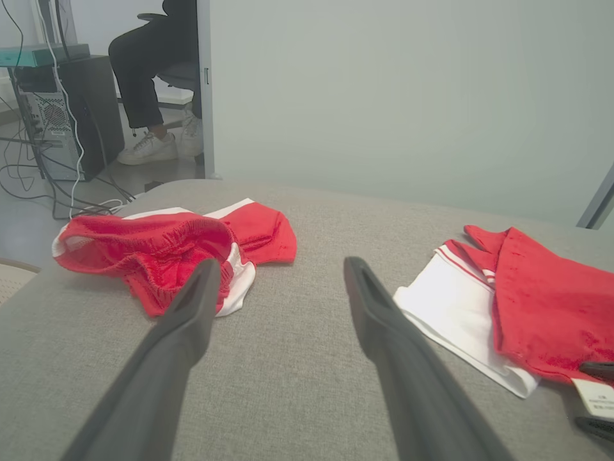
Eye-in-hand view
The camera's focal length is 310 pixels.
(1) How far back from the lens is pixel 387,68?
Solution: 710 millimetres.
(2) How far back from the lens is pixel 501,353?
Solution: 241 millimetres.
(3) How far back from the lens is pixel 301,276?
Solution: 316 millimetres.
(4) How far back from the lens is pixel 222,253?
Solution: 295 millimetres.
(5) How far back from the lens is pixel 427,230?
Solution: 433 millimetres.
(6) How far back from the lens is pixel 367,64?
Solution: 712 millimetres.
